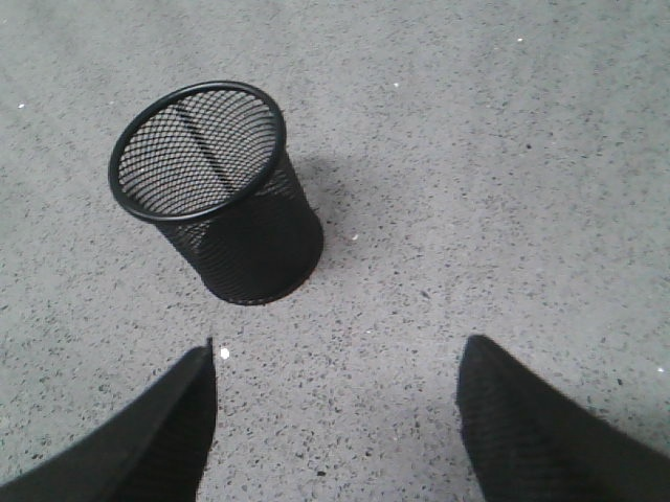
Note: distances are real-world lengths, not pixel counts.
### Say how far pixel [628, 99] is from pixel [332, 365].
roughly 25.0 cm

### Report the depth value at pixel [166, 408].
roughly 8.6 cm

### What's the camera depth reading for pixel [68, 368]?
roughly 30.4 cm

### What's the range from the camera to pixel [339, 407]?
roughly 26.0 cm

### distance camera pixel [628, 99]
roughly 32.8 cm

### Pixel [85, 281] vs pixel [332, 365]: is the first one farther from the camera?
yes

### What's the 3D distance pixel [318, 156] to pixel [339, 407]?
roughly 17.4 cm

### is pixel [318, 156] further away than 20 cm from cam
yes

